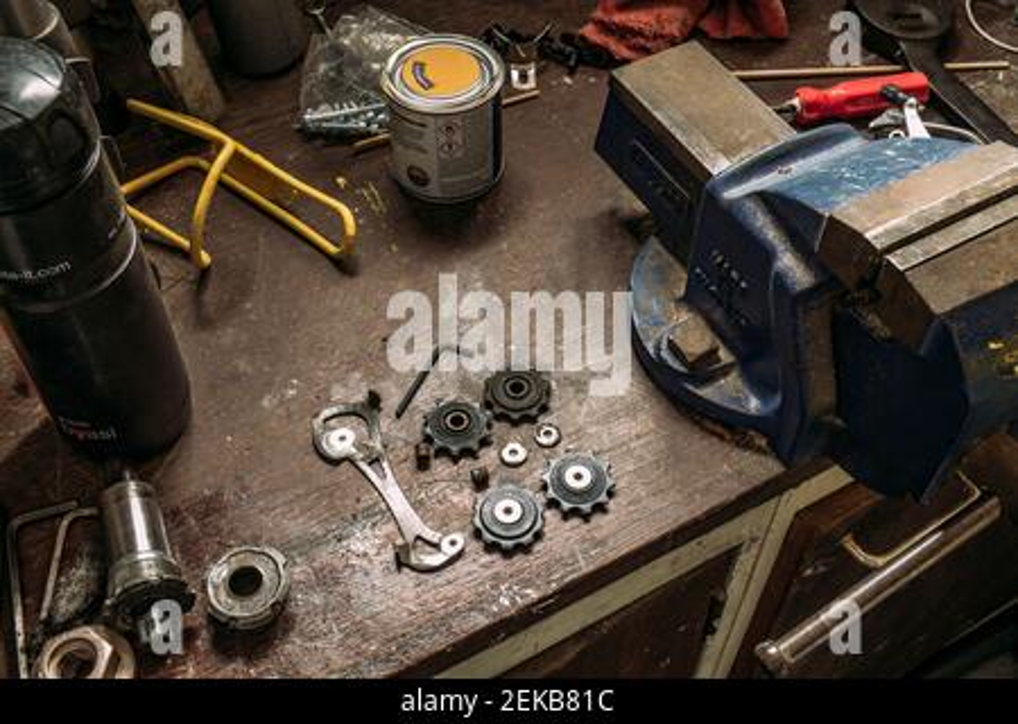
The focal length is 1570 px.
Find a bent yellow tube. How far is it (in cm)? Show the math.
Pixel: (234, 186)
Edge pixels: (127, 107), (354, 238)
Size in the image = sqrt((354 - 127)^2 + (238 - 107)^2) = 262 px
True size ≈ 15.5 cm
Depth = focal length * true size / size in the image = 1570 * 15.5 / 262 = 92.9 cm
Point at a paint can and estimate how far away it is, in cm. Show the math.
Pixel: (446, 116)
Edge pixels: (440, 35), (451, 202)
Size in the image = sqrt((451 - 440)^2 + (202 - 35)^2) = 167 px
True size ≈ 9.7 cm
Depth = focal length * true size / size in the image = 1570 * 9.7 / 167 = 91.2 cm
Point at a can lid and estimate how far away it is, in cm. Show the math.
Pixel: (442, 73)
Edge pixels: (383, 78), (503, 71)
Size in the image = sqrt((503 - 383)^2 + (78 - 71)^2) = 120 px
True size ≈ 7.0 cm
Depth = focal length * true size / size in the image = 1570 * 7.0 / 120 = 91.6 cm
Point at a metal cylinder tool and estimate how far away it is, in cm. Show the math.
Pixel: (139, 557)
Edge pixels: (127, 473), (148, 639)
Size in the image = sqrt((148 - 127)^2 + (639 - 473)^2) = 167 px
True size ≈ 8.2 cm
Depth = focal length * true size / size in the image = 1570 * 8.2 / 167 = 77.1 cm
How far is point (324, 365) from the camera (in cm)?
88.0
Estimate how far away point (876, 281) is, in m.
0.766
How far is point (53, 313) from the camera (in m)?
0.746
